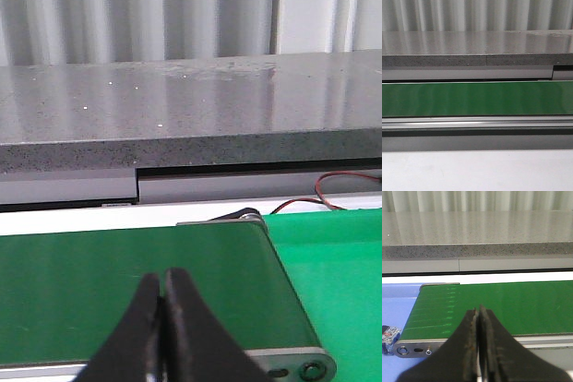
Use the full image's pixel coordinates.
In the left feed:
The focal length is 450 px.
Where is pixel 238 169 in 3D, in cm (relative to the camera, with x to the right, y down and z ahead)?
(6.1, -2.8, 58.7)

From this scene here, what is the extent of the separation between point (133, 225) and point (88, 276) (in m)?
0.204

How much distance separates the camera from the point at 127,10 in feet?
3.265

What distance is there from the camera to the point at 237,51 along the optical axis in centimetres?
106.9

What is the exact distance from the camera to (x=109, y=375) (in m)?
0.070

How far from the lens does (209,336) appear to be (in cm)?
8.2

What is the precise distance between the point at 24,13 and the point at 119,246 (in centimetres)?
82.9

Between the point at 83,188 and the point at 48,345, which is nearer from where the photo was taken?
the point at 48,345

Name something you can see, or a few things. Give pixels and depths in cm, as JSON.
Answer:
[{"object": "green tray", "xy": [375, 284], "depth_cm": 42.4}, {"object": "belt", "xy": [52, 284], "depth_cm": 32.3}]

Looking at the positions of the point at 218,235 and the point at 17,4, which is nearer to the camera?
the point at 218,235

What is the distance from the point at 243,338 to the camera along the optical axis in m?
0.274

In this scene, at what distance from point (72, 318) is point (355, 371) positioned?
202 millimetres

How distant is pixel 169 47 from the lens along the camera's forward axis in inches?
40.49

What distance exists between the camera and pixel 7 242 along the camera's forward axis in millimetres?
374

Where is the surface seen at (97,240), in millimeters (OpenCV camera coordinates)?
(-78, 41, 375)

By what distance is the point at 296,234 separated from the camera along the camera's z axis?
1.576 ft

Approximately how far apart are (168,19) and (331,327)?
2.649 ft

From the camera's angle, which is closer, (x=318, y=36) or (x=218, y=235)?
(x=218, y=235)
